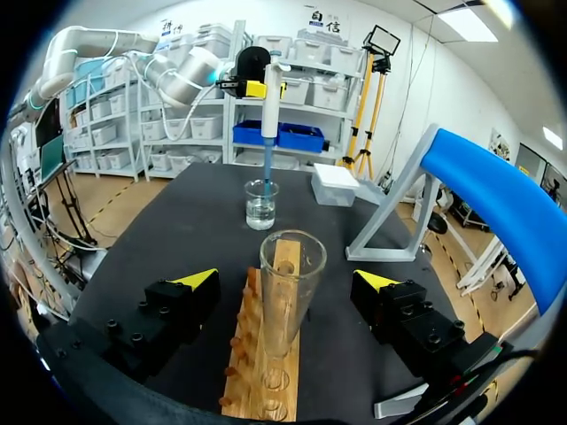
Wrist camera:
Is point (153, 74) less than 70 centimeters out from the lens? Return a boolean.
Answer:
true
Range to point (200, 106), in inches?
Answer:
74.4 inches
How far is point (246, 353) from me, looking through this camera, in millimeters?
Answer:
159 millimeters
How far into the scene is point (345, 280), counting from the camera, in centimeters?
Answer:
28.6 centimeters
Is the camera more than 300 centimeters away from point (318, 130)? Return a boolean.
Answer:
false
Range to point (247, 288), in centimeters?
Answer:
24.1 centimeters
